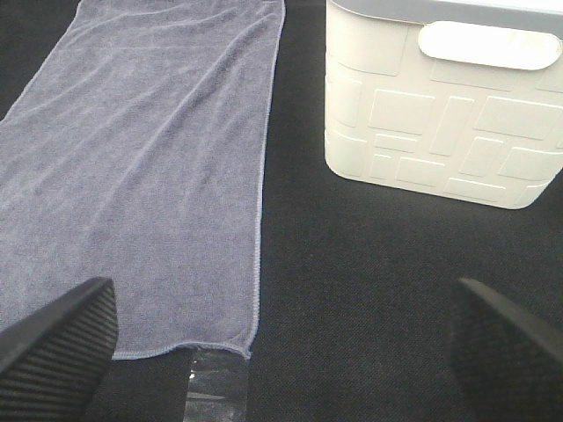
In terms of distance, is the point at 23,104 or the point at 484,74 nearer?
the point at 484,74

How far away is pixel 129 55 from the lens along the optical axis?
23.44 inches

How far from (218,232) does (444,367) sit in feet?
0.72

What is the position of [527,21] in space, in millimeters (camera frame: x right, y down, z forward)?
(155, -110, 280)

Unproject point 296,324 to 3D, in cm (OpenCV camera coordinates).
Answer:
(1.2, 10.4, 35.5)

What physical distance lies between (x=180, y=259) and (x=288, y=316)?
11.0 cm

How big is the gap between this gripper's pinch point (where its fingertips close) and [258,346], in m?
0.24

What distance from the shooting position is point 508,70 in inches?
12.12

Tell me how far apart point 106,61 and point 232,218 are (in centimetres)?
31.5

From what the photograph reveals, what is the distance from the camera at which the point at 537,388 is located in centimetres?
8.3

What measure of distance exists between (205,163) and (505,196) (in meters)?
0.29

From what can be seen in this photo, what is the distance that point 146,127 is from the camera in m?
0.50

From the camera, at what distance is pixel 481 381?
0.10 metres

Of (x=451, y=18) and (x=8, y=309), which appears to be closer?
(x=451, y=18)

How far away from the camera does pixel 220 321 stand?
35.6 cm

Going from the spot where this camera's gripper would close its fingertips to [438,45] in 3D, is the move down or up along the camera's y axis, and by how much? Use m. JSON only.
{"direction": "up", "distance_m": 0.134}

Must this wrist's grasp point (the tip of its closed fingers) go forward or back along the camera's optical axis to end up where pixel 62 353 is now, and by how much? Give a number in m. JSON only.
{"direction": "back", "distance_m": 0.028}

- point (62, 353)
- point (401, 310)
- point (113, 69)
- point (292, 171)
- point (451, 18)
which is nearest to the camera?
point (62, 353)

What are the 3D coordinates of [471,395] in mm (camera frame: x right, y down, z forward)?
(46, 49, 108)

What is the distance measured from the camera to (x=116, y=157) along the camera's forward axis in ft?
1.55

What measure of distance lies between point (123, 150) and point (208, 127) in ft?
0.31

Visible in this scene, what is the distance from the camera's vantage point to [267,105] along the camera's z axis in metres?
0.53

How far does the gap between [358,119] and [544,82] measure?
138 mm

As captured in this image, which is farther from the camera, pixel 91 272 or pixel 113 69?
pixel 113 69

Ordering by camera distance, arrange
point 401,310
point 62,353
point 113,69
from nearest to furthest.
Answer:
point 62,353 < point 401,310 < point 113,69

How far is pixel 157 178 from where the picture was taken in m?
0.45

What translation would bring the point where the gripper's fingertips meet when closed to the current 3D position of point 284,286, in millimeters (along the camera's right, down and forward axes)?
(2, 46, 256)
